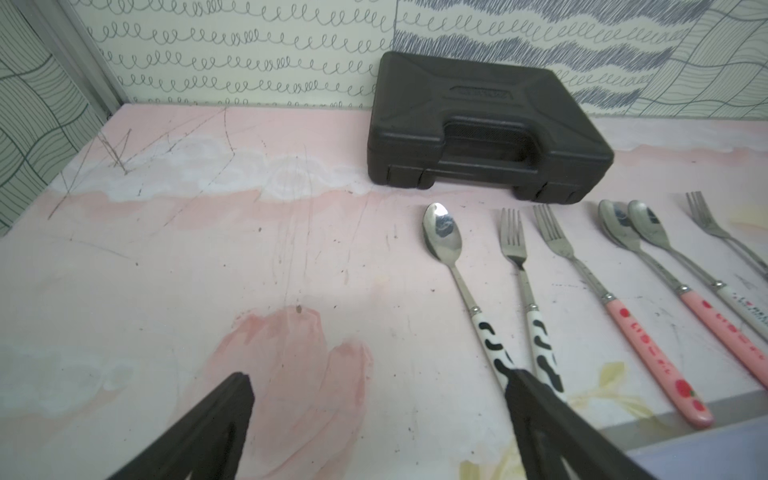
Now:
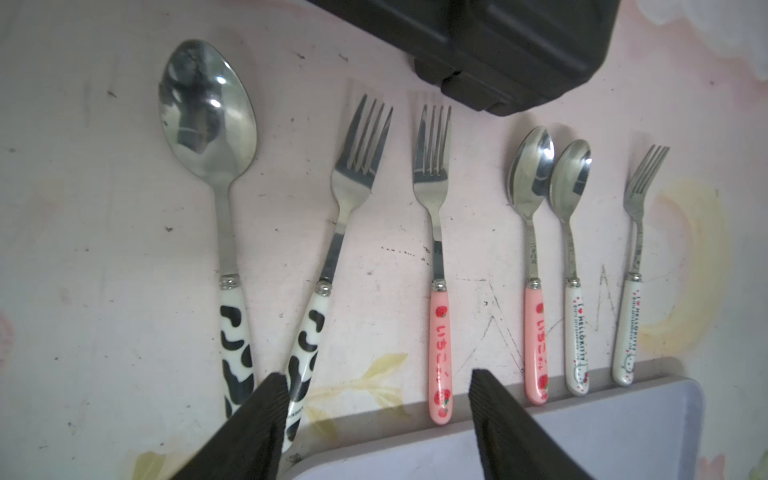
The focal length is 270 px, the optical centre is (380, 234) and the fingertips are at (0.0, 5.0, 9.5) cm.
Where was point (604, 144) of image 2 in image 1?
[652, 203]
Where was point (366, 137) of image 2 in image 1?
[511, 227]
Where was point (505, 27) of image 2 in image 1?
[561, 156]
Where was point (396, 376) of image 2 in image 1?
[627, 384]
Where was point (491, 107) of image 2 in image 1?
[568, 197]
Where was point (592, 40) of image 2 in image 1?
[603, 147]
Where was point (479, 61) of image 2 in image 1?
[555, 174]
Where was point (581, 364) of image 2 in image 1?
out of view
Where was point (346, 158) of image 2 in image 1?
[505, 240]
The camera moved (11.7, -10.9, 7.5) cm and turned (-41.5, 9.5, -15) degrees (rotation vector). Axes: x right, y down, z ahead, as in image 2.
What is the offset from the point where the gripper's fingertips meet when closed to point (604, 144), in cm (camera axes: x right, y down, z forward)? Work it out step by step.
Same point in image 1: (652, 203)
Lens distortion: small
With the camera's turn undone = (652, 203) rotated by (41.5, -9.5, 15) degrees = (659, 63)
Parallax in y = 63 - 144 = -81 px
Pixels from centre = 63 - 234 = -171 px
Depth = (focal length * move down - pixels from centre * move ahead) / parallax = (270 * (-10.9) - (-171) * 7.5) / (-81) = (-2943 - (-1282.5)) / (-81) = -1660.5 / (-81) = 20.5 cm
Right of the camera ≈ 17.1 cm
Down from the camera ≈ -6.4 cm
Offset = (right, down, depth) - fingertips = (17.1, -6.4, 20.5) - (0.0, 5.0, 9.5) = (17.1, -11.4, 11.0) cm
Would the fingertips close on that exact spot? no
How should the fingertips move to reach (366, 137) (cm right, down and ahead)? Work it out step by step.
Same point in image 1: (511, 227)
Lens distortion: small
With the camera's turn undone = (511, 227) rotated by (41.5, -9.5, 15) degrees = (513, 39)
Parallax in x = 513 - 366 = 147 px
Pixels from centre = 513 - 380 = 133 px
Depth = (focal length * move right - pixels from centre * move ahead) / parallax = (270 * 11.7 - 133 * 7.5) / 147 = (3159 - 997.5) / 147 = 2161.5 / 147 = 14.7 cm
Right of the camera ≈ -0.7 cm
Down from the camera ≈ -4.9 cm
Offset = (right, down, depth) - fingertips = (-0.7, -4.9, 14.7) - (0.0, 5.0, 9.5) = (-0.7, -9.9, 5.2) cm
Would the fingertips close on that exact spot? no
